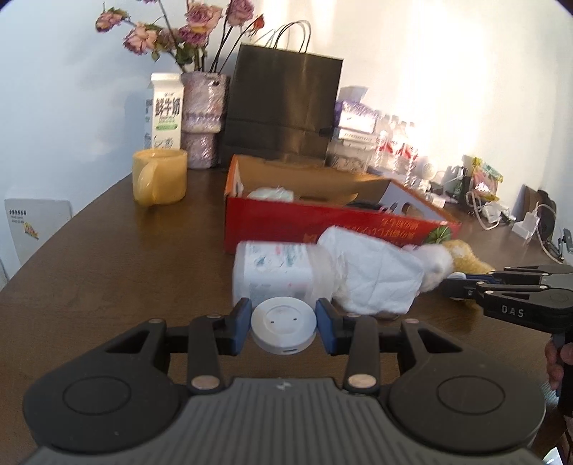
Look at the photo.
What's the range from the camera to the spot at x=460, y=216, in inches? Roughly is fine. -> 26 inches.
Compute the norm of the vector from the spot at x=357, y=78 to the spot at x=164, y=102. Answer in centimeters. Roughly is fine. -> 53 centimeters.
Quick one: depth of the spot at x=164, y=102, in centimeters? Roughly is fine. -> 48 centimeters.
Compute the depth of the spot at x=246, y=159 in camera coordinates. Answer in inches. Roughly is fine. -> 18 inches.
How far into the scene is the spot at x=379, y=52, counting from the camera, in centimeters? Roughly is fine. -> 62 centimeters.
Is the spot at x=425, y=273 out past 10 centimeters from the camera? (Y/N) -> Y.
